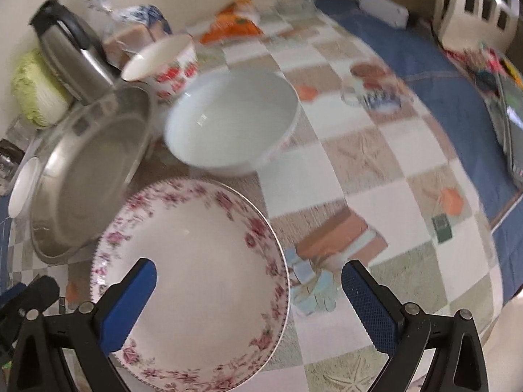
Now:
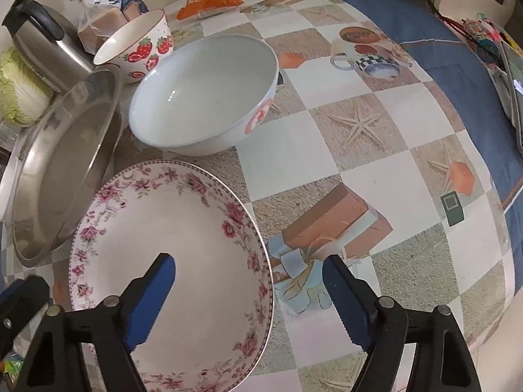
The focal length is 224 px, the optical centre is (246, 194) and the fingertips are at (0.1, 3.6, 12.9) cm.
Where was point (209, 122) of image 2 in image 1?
[236, 148]
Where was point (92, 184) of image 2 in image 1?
[123, 192]
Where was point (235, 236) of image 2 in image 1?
[256, 246]
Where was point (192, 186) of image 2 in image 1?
[219, 202]
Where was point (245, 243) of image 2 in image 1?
[264, 253]
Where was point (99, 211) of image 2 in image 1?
[127, 219]
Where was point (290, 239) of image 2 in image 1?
[302, 251]
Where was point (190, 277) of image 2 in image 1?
[211, 281]
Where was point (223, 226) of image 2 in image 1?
[245, 237]
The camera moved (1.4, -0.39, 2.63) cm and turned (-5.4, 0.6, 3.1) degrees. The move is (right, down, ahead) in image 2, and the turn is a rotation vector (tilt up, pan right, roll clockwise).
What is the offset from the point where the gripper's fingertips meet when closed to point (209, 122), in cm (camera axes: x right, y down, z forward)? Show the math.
Match in image 1: (236, 148)
Lens distortion: too large to triangulate
Depth ≈ 17.1 cm
Right of the camera ≈ -3.0 cm
Down from the camera ≈ -5.8 cm
From the fingertips = (right, down, depth) − fingertips = (-3.0, -5.8, 17.1) − (0.1, 3.6, 12.9) = (-3.1, -9.4, 4.2) cm
Would closing now pinch that exact spot? no
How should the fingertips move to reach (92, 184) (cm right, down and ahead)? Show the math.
Match in image 1: (123, 192)
Lens distortion: too large to triangulate
Depth ≈ 13.4 cm
Right of the camera ≈ -11.2 cm
Down from the camera ≈ -0.8 cm
From the fingertips = (right, down, depth) − fingertips = (-11.2, -0.8, 13.4) − (0.1, 3.6, 12.9) = (-11.3, -4.4, 0.5) cm
Would closing now pinch that exact spot? no
